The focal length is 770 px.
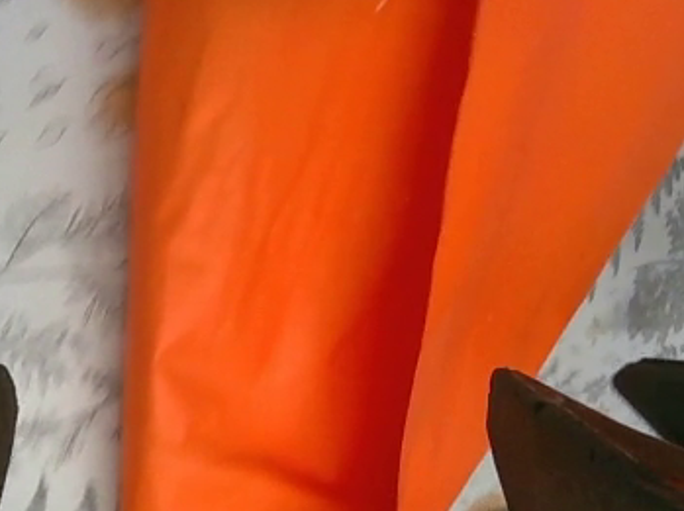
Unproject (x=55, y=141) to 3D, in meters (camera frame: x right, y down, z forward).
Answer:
(-0.081, -0.033, 0.212)

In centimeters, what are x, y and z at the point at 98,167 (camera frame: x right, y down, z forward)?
(-7.2, -2.6, 22.2)

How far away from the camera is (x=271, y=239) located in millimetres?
217

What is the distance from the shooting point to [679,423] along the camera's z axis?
318 mm

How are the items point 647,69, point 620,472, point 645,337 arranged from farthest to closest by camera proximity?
1. point 645,337
2. point 647,69
3. point 620,472

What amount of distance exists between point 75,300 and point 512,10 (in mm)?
156

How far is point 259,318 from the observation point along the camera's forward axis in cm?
22.7

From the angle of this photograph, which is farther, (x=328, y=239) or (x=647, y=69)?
(x=647, y=69)

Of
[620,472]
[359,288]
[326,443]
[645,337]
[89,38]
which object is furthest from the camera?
[645,337]

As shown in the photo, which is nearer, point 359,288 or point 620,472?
point 620,472

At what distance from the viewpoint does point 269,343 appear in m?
0.234

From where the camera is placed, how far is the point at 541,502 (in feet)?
0.406

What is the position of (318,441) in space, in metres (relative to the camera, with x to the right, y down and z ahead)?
(-0.008, 0.065, 0.266)

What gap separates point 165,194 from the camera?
0.200 m

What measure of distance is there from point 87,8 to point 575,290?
225 mm

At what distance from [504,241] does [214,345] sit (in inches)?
4.50

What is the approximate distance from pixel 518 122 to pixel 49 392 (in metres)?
0.173

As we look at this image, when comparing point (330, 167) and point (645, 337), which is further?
point (645, 337)

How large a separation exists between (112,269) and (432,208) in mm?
102

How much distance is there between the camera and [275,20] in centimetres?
19.3

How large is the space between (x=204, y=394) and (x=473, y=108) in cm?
11.8

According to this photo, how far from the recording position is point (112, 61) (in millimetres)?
215

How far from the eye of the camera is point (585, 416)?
0.116m
